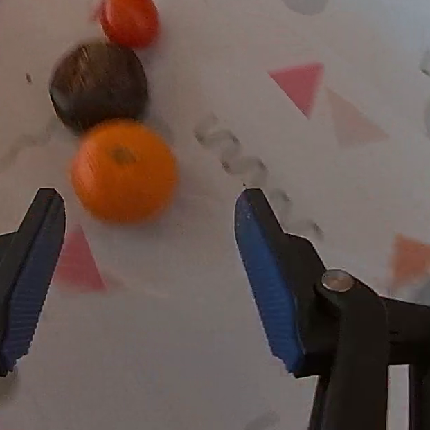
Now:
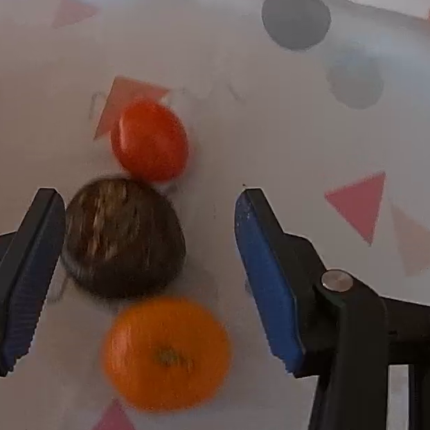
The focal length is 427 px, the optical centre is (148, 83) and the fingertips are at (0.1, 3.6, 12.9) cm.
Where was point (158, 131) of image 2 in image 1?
[136, 9]
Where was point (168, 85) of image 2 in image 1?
out of view
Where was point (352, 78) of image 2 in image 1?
out of view
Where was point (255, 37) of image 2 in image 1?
out of view
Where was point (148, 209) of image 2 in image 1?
[122, 59]
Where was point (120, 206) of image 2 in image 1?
[101, 55]
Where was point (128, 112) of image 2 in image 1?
out of view
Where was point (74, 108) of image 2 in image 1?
[76, 1]
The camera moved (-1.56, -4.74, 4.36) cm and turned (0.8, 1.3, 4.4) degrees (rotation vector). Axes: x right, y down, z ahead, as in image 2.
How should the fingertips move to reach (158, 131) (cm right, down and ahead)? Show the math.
Same point in image 1: (136, 9)
Lens distortion: small
With the camera's turn undone = (136, 9) rotated by (-0.8, -1.3, -4.4) degrees = (121, 17)
Disparity in y = 17 − 131 = -114 px
Pixels from centre = 17 − 83 = -66 px
Depth = (focal length × move down − pixels from centre × move ahead) ÷ disparity = (427 × (-4.74) − (-66) × 4.36) ÷ (-114) = (-2023.98 − (-287.76)) ÷ (-114) = -1736.22 ÷ (-114) = 15.2 cm
Right of the camera = (x − centre x) × depth ÷ focal length = (158 − 148) × 15.2 ÷ 427 = 0.4 cm
Down from the camera = (y − centre y) × depth ÷ focal length = (131 − 83) × 15.2 ÷ 427 = 1.7 cm
Offset = (right, down, depth) − fingertips = (0.4, 1.7, 15.2) − (0.1, 3.6, 12.9) = (0.3, -1.9, 2.3) cm
Between the fingers? no
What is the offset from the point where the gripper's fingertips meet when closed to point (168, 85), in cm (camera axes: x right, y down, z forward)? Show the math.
Same point in image 1: out of view, so can't triangulate
Estimated depth ≈ 17.8 cm
Right of the camera = (x − centre x) × depth ÷ focal length = (168 − 148) × 17.8 ÷ 427 = 0.8 cm
Down from the camera = (y − centre y) × depth ÷ focal length = (85 − 83) × 17.8 ÷ 427 = 0.1 cm
Offset = (right, down, depth) − fingertips = (0.8, 0.1, 17.8) − (0.1, 3.6, 12.9) = (0.7, -3.5, 4.9) cm
Between the fingers? no
